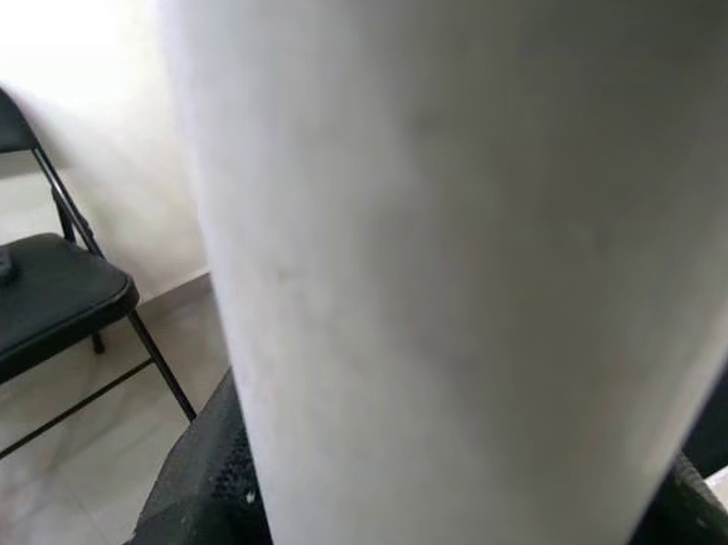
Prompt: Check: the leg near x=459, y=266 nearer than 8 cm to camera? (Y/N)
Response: Y

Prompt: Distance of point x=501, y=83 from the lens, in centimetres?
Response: 4.2 cm

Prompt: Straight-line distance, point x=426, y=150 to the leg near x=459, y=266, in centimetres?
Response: 1.1 cm

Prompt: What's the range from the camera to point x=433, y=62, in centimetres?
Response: 4.3 cm

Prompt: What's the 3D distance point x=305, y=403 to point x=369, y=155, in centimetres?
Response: 2.9 cm

